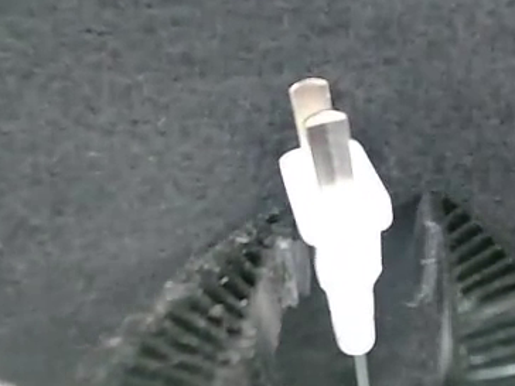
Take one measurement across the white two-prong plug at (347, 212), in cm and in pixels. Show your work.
Actual size ≈ 1.6 cm
Opposite edges: (297, 229), (390, 198)
Size in pixels = √((390 − 297)² + (229 − 198)²) = 98 px
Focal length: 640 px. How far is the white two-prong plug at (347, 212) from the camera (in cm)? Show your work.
Distance = focal length × actual size ÷ size in pixels = 640 × 1.6 ÷ 98 = 10.4 cm
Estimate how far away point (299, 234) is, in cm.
11.2
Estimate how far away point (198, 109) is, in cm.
10.6
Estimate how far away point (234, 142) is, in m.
0.109
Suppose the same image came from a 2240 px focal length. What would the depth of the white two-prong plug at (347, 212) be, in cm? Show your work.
Distance = focal length × actual size ÷ size in pixels = 2240 × 1.6 ÷ 98 = 36.6 cm
